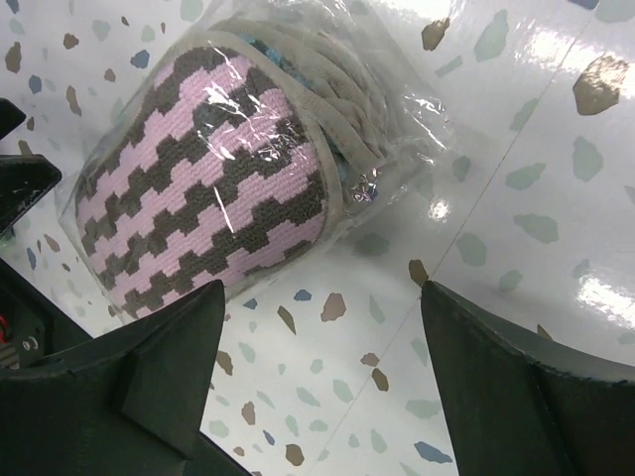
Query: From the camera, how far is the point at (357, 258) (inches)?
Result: 7.6 in.
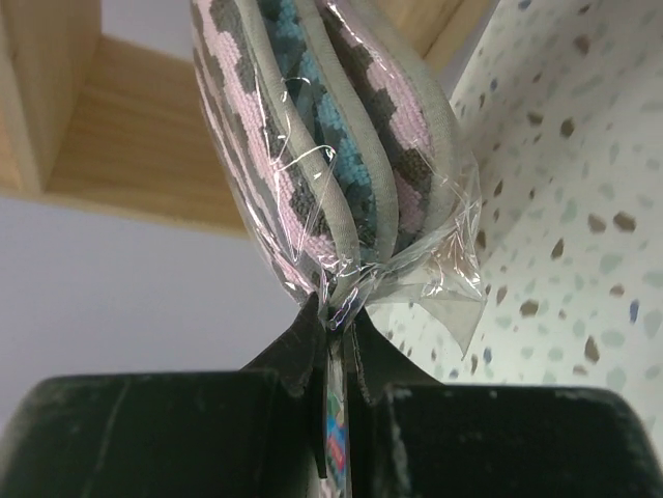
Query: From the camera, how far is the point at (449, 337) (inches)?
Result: 19.0 in.
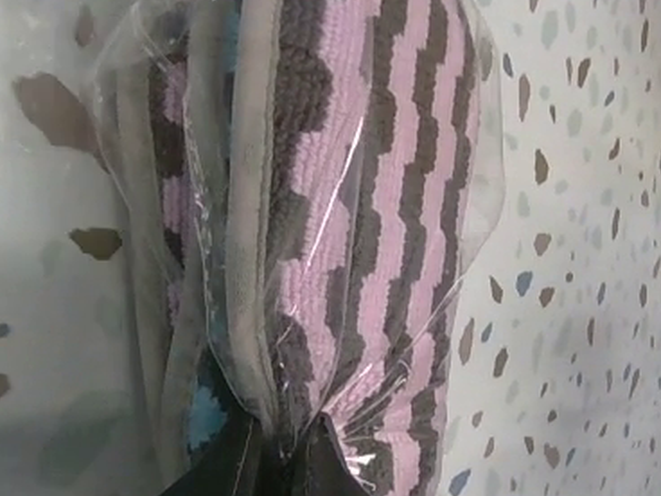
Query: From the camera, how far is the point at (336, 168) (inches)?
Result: 5.6 in.
